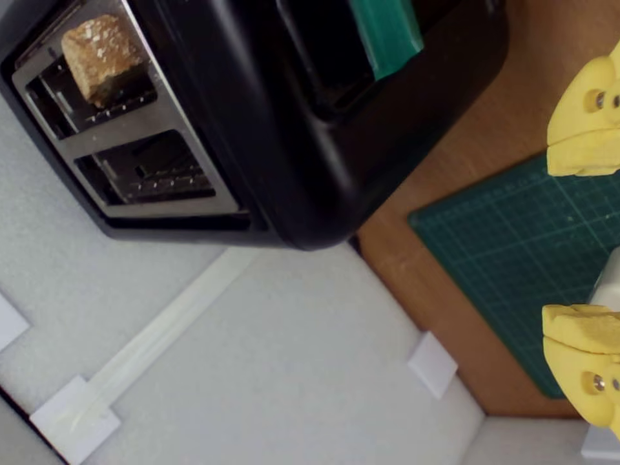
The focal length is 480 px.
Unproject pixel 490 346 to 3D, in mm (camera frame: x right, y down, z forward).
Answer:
(257, 163, 695)

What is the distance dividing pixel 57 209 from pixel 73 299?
0.366 ft

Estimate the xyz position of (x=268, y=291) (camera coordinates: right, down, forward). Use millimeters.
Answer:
(-59, 83, 667)

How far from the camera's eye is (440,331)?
29.43 inches

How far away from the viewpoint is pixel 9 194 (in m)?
0.554

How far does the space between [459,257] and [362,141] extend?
385 millimetres

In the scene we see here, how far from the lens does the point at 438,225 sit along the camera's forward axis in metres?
0.627

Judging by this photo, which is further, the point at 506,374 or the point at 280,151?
the point at 506,374

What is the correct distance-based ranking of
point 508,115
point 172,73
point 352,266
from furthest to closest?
1. point 352,266
2. point 508,115
3. point 172,73

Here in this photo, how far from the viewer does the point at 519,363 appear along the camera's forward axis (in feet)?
2.223

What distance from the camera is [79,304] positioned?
557 millimetres

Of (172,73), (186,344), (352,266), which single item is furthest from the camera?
(352,266)

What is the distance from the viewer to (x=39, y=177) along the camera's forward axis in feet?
1.880

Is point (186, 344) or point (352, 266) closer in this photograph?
point (186, 344)

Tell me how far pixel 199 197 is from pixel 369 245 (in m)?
0.396

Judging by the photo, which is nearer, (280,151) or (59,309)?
(280,151)

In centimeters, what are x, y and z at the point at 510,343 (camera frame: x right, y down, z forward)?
(27.3, 15.2, 66.6)

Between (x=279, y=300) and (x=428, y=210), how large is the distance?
0.778 feet

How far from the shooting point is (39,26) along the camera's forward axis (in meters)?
0.367

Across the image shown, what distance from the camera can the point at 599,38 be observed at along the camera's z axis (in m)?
0.409

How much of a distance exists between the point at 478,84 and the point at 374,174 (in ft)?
0.463

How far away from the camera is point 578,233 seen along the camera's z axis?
20.30 inches

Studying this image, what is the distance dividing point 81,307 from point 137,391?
120 mm
